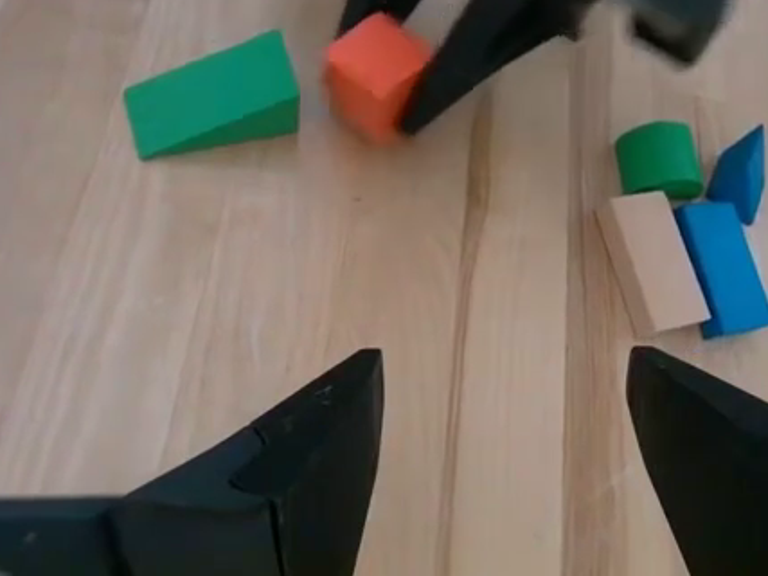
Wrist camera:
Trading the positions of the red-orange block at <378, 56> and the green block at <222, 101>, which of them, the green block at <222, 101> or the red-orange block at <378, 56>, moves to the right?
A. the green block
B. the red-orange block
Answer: A
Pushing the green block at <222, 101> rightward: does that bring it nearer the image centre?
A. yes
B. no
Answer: A
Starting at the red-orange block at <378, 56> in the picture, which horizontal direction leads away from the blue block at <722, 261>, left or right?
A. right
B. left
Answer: B
